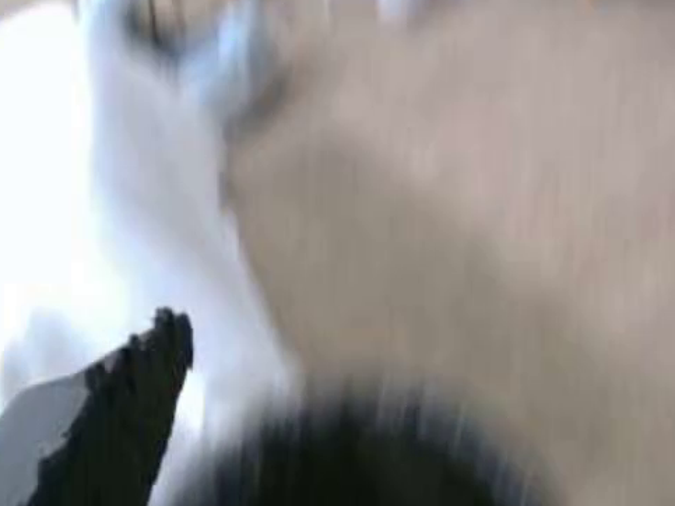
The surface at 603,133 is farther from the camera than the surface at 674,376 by 53 centimeters.
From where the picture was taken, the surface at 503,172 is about 148 centimeters away.
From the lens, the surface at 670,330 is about 93 centimeters away.
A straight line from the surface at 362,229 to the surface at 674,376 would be 84 centimeters long.
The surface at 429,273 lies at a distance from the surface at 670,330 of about 50 centimeters.
